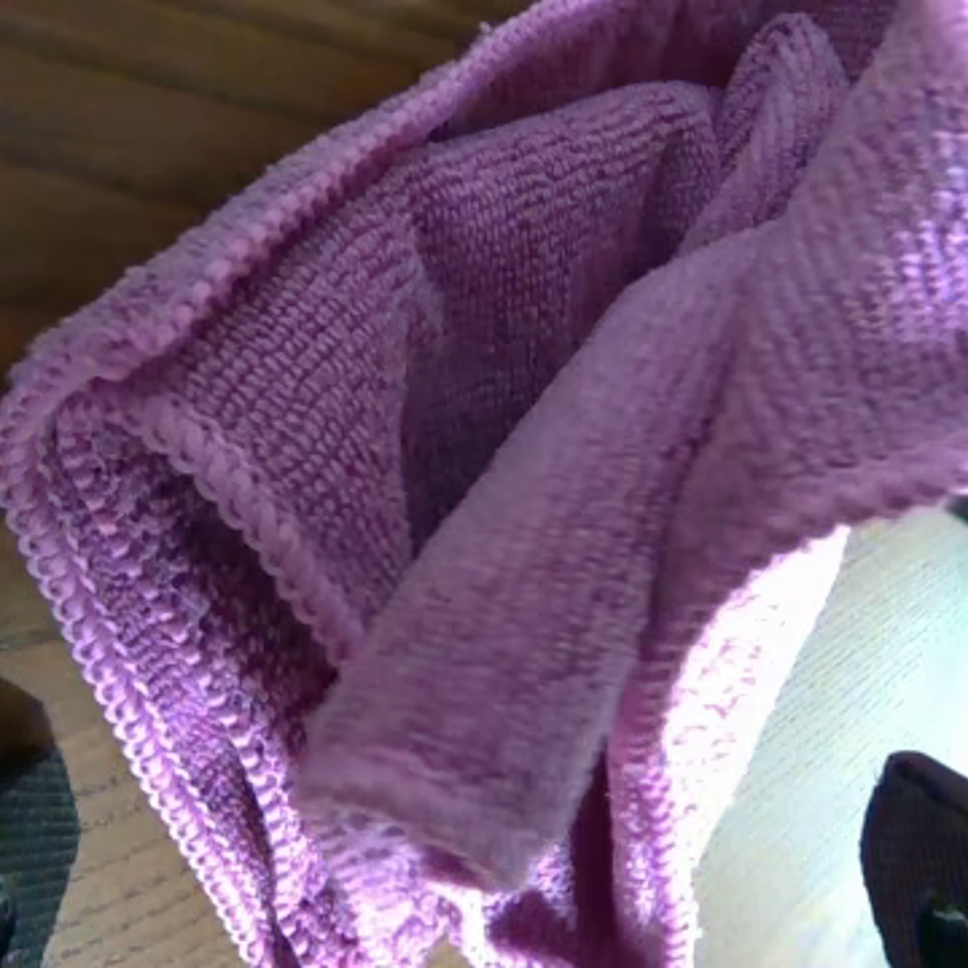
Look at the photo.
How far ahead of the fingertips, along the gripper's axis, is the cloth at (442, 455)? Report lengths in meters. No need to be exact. 0.03
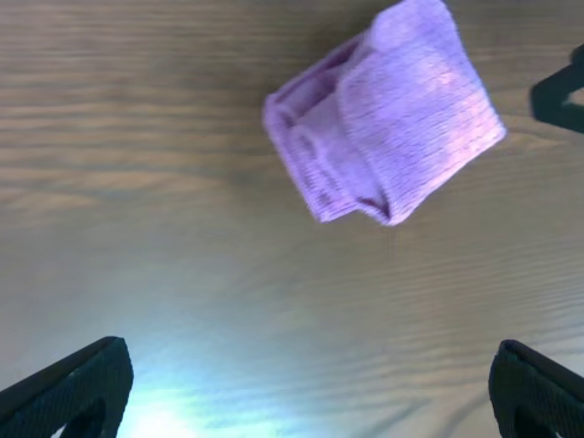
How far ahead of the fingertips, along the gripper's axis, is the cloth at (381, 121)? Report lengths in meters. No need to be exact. 0.19
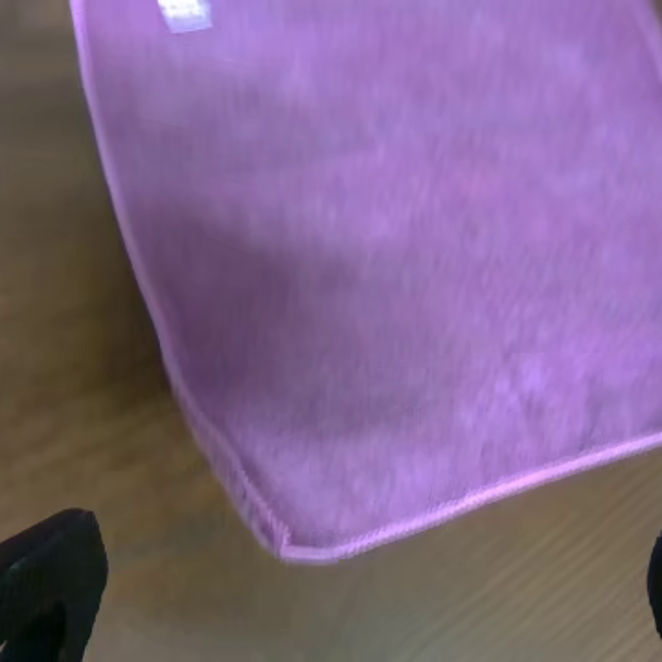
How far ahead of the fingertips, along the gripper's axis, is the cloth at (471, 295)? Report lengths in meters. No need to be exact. 0.18
